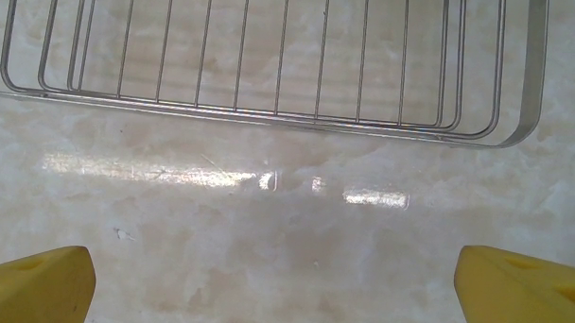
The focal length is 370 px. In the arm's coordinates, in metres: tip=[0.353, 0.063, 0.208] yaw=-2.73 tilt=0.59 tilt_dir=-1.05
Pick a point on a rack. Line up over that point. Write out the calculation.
Rack: at (254, 114)
Where the gripper would land: (291, 205)
Gap right in the image ≈ -0.028 m
Gap up in the image ≈ 0.071 m
Image right, in the arm's axes = (cos(yaw), sin(yaw)) = (cos(-2.73), sin(-2.73)) = (-0.916, -0.400)
Image up, in the arm's axes = (-sin(yaw), cos(yaw)) = (0.400, -0.916)
Move = gap right × image right + gap up × image up = -0.028 × (-0.916, -0.400) + 0.071 × (0.400, -0.916) = (0.054, -0.054) m
Target = tip + move = (0.353, 0.063) + (0.054, -0.054) = (0.407, 0.009) m
Distance to move = √(0.054² + (-0.054)²) = 0.076 m
Lined up before the move (within 0.02 m)? 0.076 ≥ 0.02, so no
